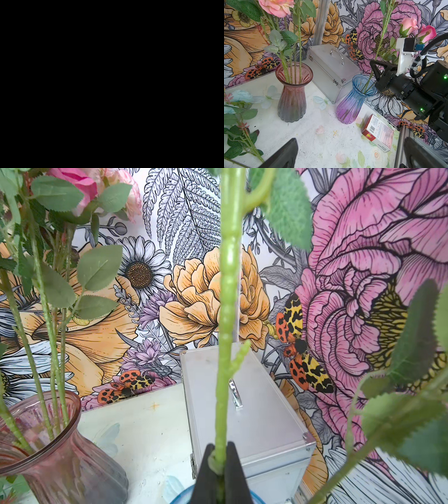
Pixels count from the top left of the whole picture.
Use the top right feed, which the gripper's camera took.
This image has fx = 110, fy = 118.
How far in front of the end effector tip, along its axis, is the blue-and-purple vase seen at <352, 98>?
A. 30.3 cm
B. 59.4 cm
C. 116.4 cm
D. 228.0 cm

A

